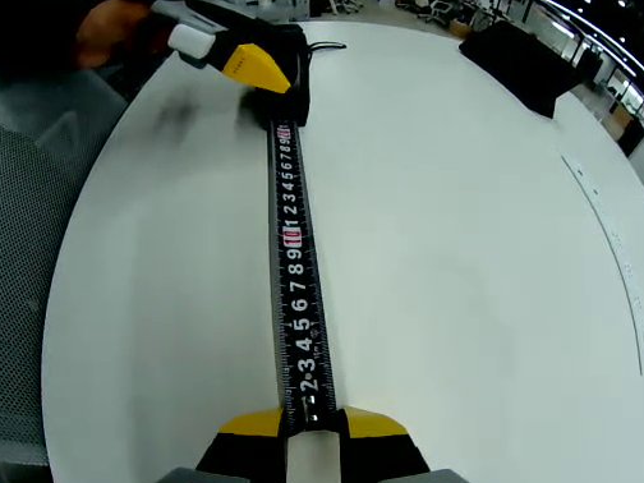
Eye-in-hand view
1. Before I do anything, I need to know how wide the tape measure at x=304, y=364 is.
2.3cm
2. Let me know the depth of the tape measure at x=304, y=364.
12.0cm
